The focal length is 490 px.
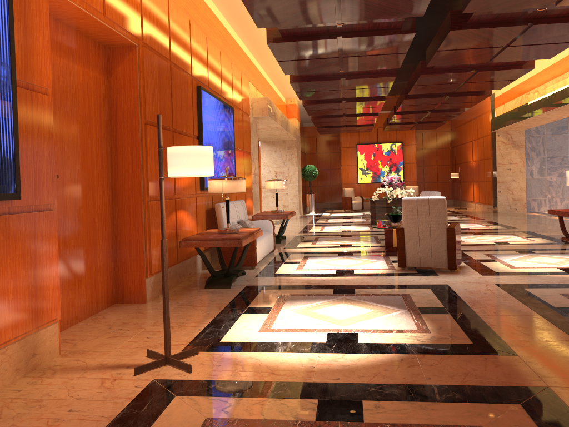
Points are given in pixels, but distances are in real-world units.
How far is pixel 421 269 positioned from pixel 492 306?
79.2 inches

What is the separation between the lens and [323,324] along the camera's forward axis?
409 cm

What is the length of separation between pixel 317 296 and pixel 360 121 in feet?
41.2

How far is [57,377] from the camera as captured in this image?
3112mm

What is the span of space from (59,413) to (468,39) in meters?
7.17

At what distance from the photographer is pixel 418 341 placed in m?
3.58

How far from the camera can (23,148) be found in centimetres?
313

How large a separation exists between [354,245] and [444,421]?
6.85 meters

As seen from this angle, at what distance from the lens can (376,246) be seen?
8959 millimetres

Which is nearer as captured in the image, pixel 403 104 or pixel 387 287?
pixel 387 287

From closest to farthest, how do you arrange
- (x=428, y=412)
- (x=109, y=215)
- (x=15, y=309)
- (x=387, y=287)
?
(x=428, y=412) → (x=15, y=309) → (x=109, y=215) → (x=387, y=287)

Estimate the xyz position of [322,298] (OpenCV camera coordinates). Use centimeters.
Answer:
(38, 107, 501)

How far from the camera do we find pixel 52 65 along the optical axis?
13.5 ft

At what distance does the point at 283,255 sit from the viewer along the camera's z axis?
323 inches

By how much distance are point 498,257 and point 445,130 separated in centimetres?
1703

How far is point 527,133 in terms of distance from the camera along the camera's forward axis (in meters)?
16.3

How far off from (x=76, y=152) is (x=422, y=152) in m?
20.7

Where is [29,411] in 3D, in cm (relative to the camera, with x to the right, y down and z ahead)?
(-137, 116, 264)

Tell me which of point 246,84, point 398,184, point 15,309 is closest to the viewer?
point 15,309

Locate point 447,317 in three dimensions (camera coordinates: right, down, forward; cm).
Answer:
(138, 105, 417)

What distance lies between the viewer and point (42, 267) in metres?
3.30

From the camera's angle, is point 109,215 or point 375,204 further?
point 375,204

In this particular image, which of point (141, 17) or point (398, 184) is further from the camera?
point (398, 184)
